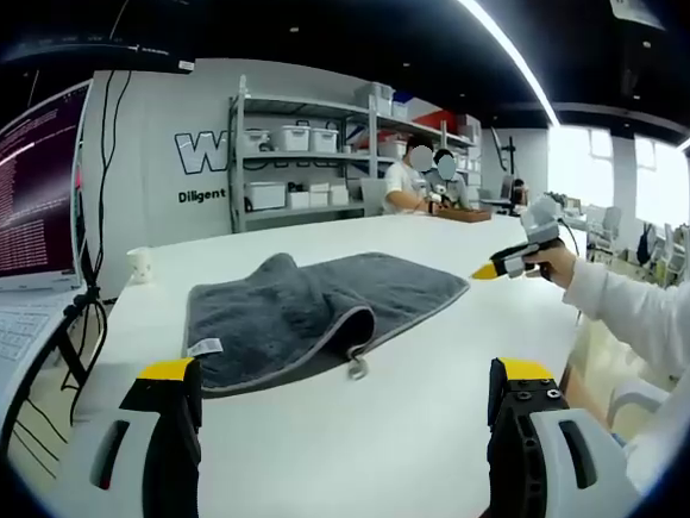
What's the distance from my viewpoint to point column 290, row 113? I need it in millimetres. 2572 millimetres
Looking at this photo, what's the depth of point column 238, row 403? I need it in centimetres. 22.2 centimetres
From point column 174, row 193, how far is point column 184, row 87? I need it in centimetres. 120.0 centimetres
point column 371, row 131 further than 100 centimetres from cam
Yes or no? yes
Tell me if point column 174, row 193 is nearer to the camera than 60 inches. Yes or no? no
